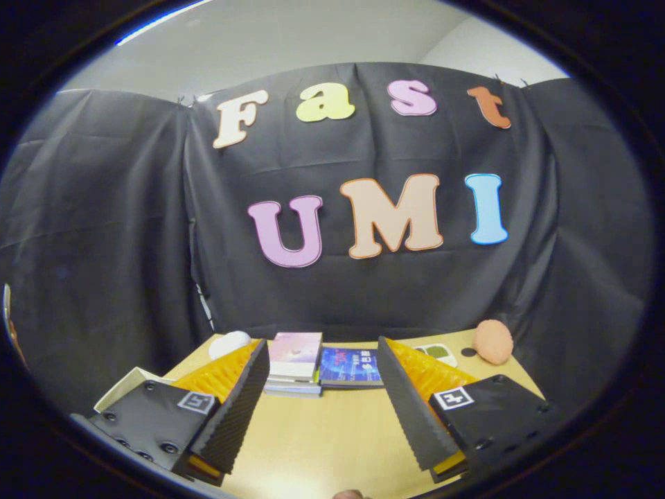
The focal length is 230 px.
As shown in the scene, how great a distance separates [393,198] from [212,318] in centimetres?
101.0

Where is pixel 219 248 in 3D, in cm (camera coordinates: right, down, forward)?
(-48.1, -0.9, 89.0)

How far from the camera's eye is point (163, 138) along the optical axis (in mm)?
678

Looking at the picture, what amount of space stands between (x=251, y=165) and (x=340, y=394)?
95.5cm

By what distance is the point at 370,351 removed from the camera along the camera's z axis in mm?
608

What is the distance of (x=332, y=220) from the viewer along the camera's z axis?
0.810 meters

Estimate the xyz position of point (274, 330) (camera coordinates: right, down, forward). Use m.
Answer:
(-0.254, 0.405, 0.918)

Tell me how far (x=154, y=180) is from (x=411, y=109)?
3.570ft

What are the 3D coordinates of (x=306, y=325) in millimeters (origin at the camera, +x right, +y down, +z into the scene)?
(-108, 362, 894)

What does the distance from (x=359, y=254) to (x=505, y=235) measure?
60.4 centimetres

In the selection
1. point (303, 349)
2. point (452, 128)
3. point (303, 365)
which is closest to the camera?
point (303, 365)

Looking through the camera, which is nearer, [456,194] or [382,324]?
[456,194]

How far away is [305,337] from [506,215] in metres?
0.907

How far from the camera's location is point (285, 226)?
843mm

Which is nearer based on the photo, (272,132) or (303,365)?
(303,365)

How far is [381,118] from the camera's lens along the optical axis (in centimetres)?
71.9

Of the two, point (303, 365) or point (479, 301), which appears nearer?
point (303, 365)

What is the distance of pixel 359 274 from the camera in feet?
2.722

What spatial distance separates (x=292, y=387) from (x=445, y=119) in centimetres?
116.6

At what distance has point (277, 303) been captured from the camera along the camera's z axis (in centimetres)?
89.9

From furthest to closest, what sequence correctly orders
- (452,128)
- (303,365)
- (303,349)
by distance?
(452,128) → (303,349) → (303,365)

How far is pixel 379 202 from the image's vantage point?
0.776 meters

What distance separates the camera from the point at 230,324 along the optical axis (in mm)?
942
